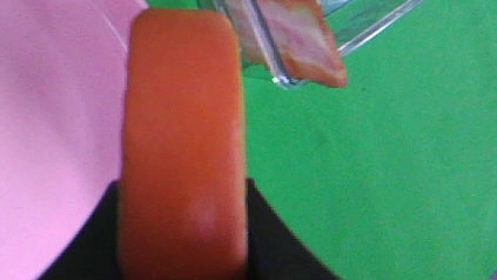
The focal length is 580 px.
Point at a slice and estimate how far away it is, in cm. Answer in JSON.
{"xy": [182, 208], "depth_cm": 8.8}
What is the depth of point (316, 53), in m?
0.238
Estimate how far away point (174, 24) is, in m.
0.101
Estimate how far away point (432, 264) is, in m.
0.392
